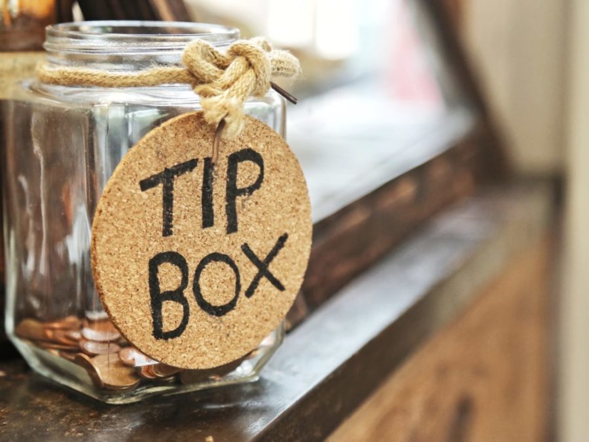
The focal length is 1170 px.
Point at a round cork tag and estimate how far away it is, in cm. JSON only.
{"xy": [201, 241], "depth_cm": 42.9}
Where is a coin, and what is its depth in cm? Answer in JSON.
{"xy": [108, 372], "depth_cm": 43.7}
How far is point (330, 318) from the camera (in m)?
0.561
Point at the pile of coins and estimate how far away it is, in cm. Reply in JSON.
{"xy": [109, 355], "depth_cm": 43.7}
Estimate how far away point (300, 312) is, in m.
0.556
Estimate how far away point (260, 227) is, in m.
0.447
